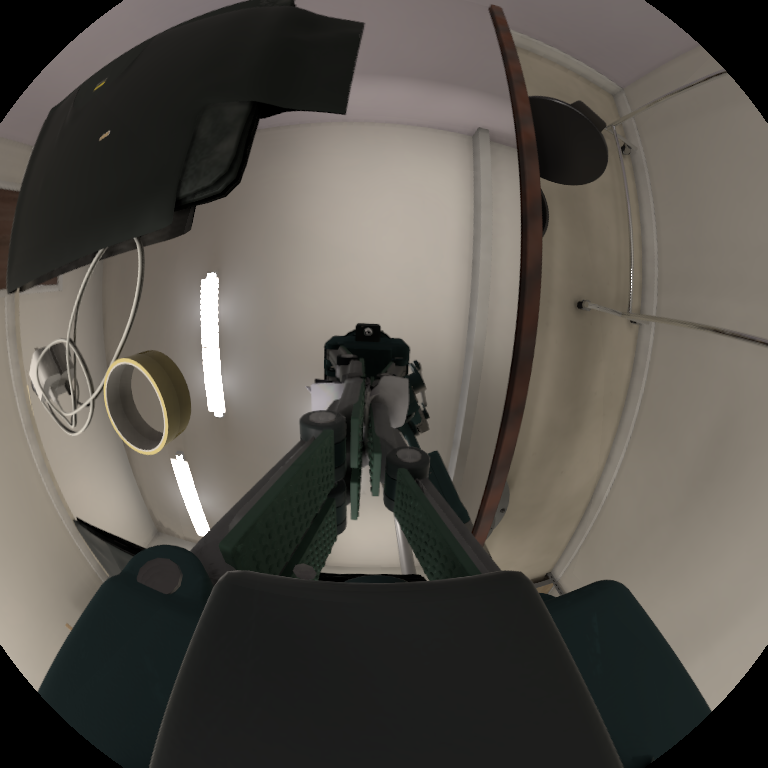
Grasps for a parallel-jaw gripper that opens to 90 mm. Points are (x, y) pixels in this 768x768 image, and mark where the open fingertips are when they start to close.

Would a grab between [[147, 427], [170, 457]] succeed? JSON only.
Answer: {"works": true}

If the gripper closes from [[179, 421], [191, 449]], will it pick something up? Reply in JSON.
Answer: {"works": false, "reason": "finger_hits_object"}

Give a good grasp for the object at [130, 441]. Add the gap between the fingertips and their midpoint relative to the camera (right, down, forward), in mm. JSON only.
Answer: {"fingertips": [[154, 428], [169, 457]], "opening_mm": 29, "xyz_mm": [-195, 52, 188]}

